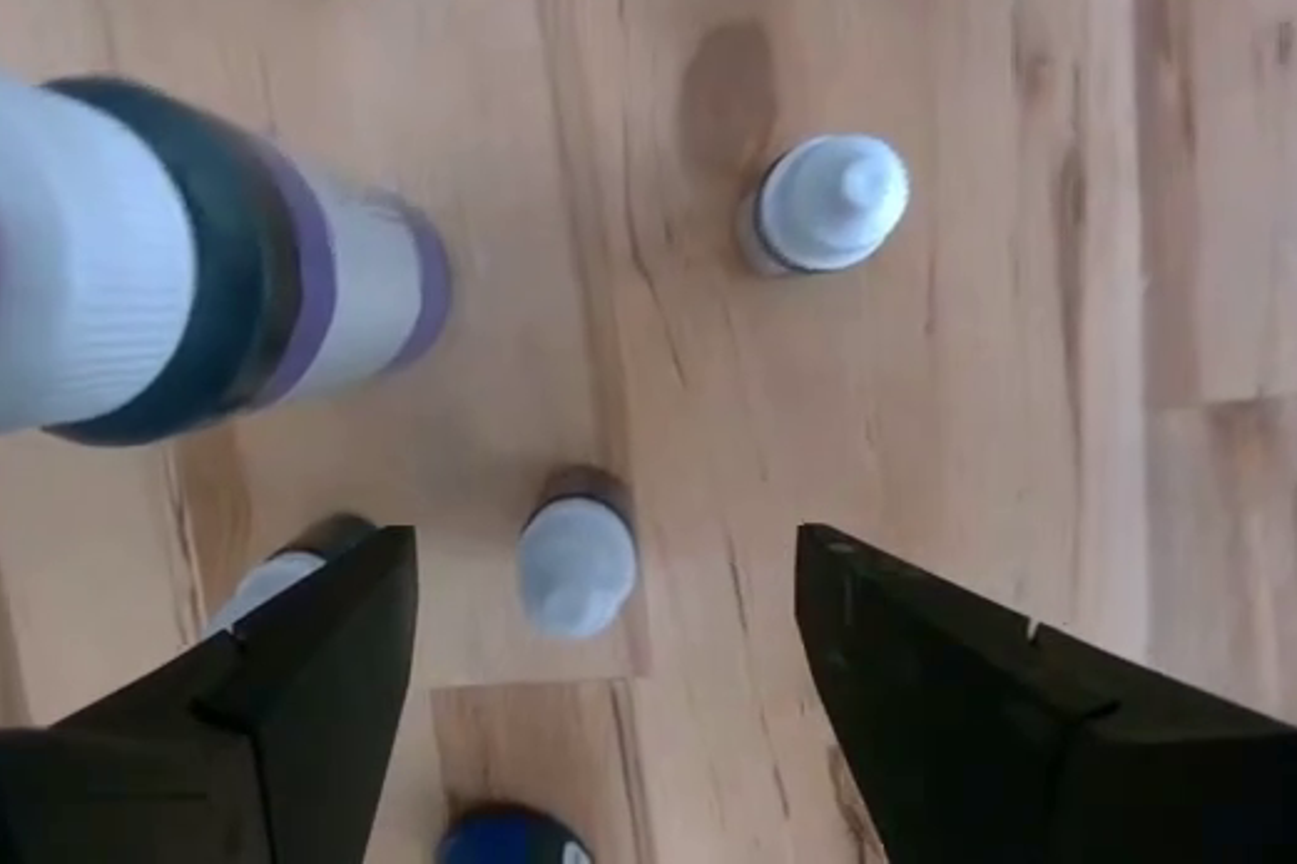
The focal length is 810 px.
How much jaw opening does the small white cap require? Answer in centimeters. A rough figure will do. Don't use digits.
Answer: two centimetres
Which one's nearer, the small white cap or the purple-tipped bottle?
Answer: the purple-tipped bottle
